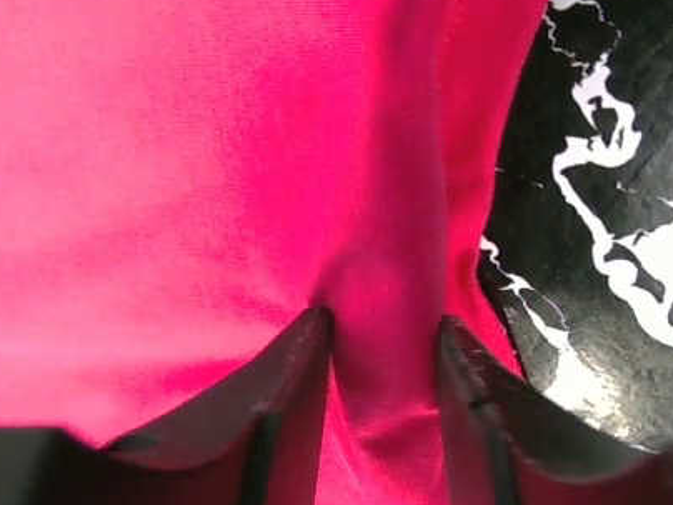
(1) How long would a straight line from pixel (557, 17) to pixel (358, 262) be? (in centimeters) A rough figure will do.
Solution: About 7 cm.
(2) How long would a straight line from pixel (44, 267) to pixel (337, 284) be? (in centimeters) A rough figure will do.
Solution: About 8 cm.
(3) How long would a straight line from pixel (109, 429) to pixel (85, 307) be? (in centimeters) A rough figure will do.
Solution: About 4 cm.
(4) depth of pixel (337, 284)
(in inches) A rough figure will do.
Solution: Pixel (337, 284) sits about 5 in away.
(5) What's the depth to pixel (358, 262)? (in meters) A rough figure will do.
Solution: Pixel (358, 262) sits about 0.13 m away.
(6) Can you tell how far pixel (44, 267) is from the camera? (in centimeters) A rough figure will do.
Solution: It's roughly 17 cm from the lens.
